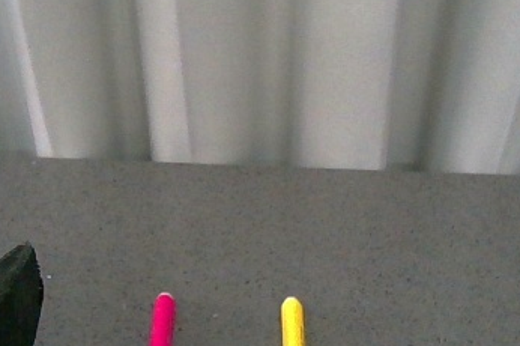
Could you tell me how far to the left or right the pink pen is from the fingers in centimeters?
5.7 cm left
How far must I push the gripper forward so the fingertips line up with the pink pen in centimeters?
25.5 cm
